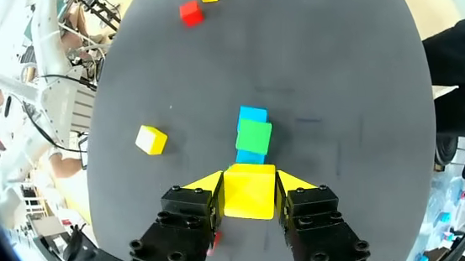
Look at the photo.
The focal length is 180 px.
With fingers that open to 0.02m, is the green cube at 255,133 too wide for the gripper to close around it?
yes
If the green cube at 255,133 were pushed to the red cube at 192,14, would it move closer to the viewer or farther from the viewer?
farther
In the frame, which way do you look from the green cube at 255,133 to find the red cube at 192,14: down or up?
up
